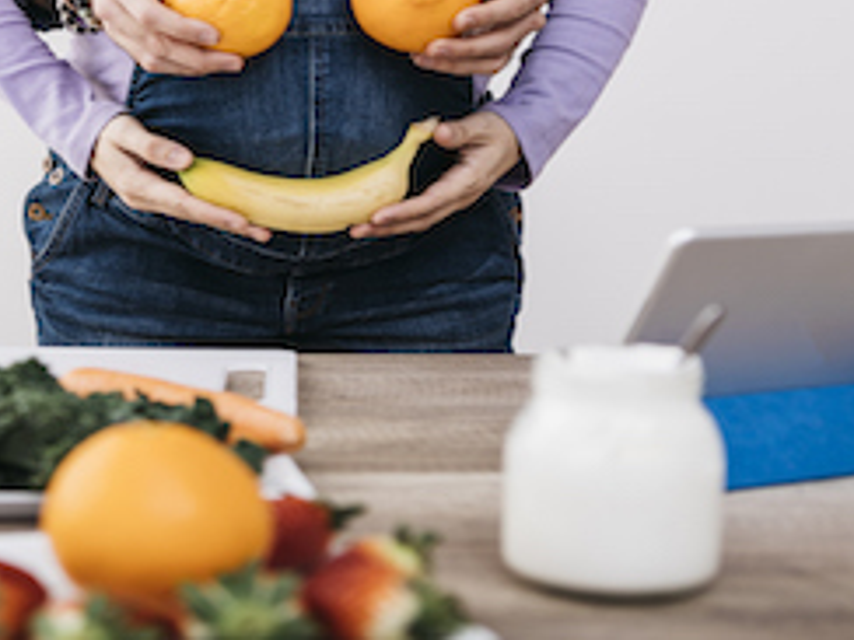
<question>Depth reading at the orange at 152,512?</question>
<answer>Approximately 33.4 inches.</answer>
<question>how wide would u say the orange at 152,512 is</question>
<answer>Approximately 3.5 inches.</answer>
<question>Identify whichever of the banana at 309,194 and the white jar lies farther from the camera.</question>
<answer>The banana.</answer>
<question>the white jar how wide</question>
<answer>Approximately 3.6 inches.</answer>
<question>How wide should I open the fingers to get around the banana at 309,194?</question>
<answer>Approximately 1.4 inches.</answer>
